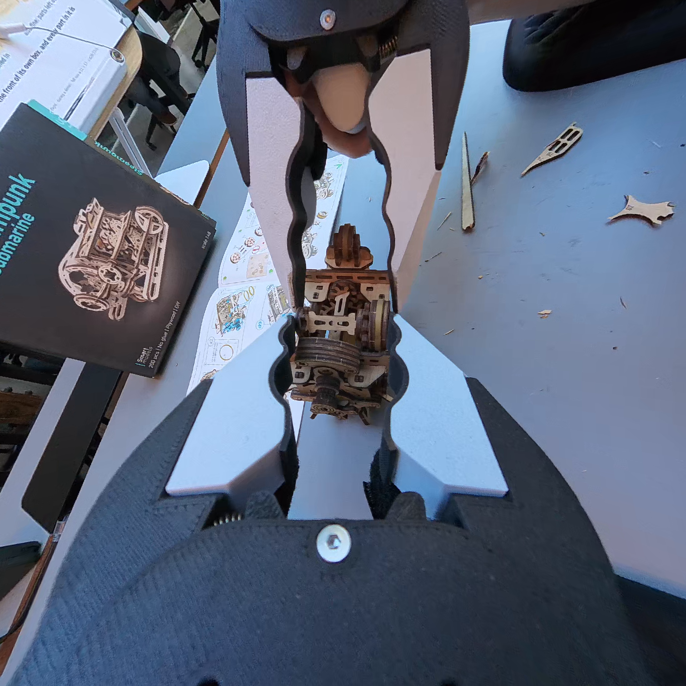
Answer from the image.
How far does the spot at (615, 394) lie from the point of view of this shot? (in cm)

It's roughly 15.1 cm from the lens.

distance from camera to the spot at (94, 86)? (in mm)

299 mm from the camera.

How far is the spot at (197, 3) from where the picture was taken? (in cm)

It's 289.1 cm away.

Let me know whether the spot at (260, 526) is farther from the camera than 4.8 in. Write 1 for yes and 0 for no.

0

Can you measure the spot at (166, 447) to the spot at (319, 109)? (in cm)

About 16.8 cm.

